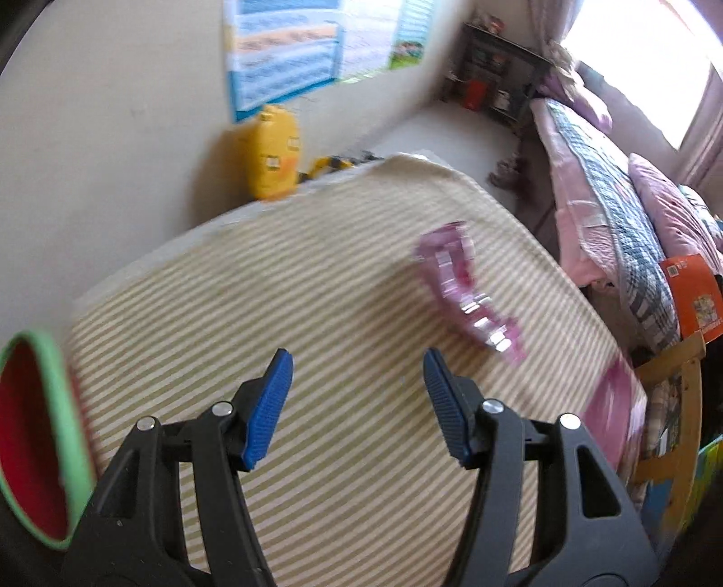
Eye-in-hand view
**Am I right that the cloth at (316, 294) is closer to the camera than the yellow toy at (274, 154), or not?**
yes

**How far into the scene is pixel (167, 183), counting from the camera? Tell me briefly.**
Pixel (167, 183) is at a depth of 403 millimeters.

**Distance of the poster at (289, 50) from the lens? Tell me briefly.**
In camera coordinates, the poster at (289, 50) has a depth of 447 millimeters.

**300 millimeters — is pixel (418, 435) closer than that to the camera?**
yes

